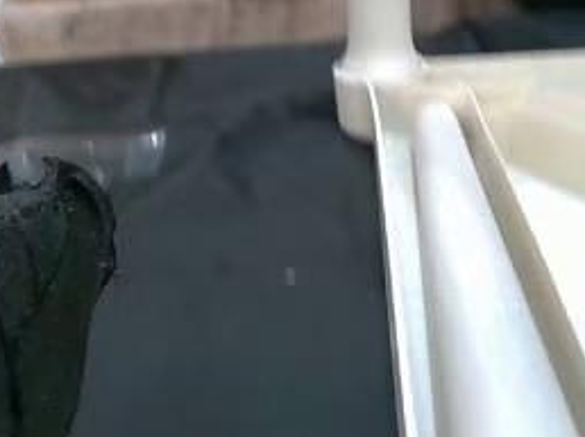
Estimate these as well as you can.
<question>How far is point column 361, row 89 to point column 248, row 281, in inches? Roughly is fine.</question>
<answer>7</answer>
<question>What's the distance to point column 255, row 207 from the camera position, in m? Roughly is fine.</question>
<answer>0.44</answer>
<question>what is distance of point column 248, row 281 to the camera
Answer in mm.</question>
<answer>379</answer>
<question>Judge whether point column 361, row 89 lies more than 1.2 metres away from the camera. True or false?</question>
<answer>false</answer>
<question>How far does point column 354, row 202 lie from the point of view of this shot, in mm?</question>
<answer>437</answer>
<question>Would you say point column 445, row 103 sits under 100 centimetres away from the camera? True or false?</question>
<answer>true</answer>
